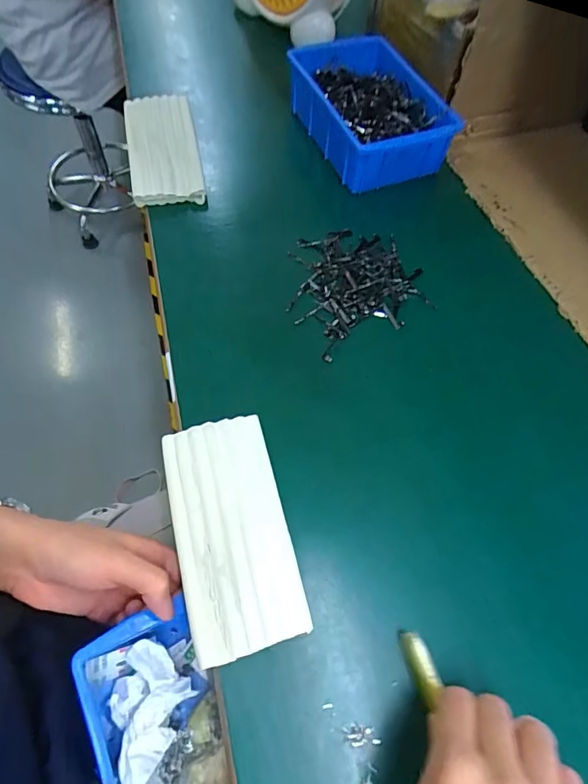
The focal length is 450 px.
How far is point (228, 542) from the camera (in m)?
0.319
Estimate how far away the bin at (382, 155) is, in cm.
52.7
